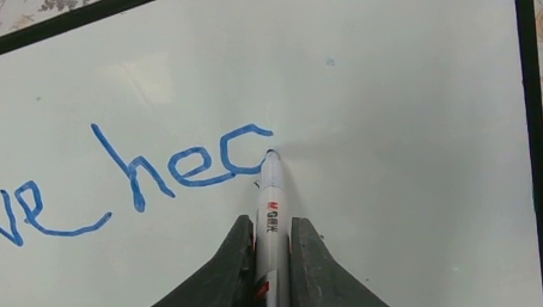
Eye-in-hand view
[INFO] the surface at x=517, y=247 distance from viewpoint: 21.3 cm.
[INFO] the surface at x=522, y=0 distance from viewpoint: 16.5 cm.
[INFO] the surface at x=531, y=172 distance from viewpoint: 19.6 cm.
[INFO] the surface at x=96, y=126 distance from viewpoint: 19.3 cm.
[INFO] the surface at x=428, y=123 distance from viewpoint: 18.7 cm.
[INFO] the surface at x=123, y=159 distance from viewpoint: 20.0 cm.
